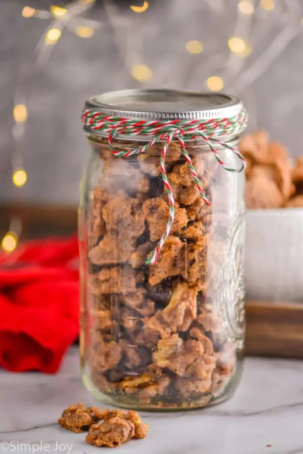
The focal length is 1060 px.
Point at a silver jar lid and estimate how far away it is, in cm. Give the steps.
Location: (165, 105)
Edge pixels: (86, 102), (242, 107)
Apparent size = √((242 − 86)² + (107 − 102)²) = 156 px
True size ≈ 8.7 cm
Distance from the camera = focal length × true size ÷ apparent size = 1060 × 8.7 ÷ 156 = 59.1 cm
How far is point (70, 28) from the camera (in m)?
0.817
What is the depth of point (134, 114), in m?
0.544
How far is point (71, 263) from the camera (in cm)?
77.9
